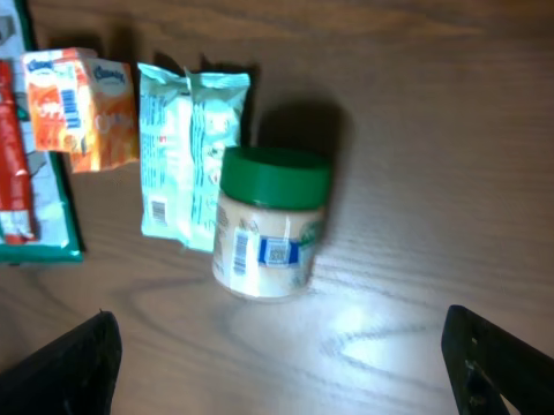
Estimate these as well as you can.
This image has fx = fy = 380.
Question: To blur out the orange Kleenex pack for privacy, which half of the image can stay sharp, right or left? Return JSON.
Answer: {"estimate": "right"}

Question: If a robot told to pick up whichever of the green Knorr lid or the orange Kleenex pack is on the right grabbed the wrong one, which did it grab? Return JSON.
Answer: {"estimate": "the orange Kleenex pack"}

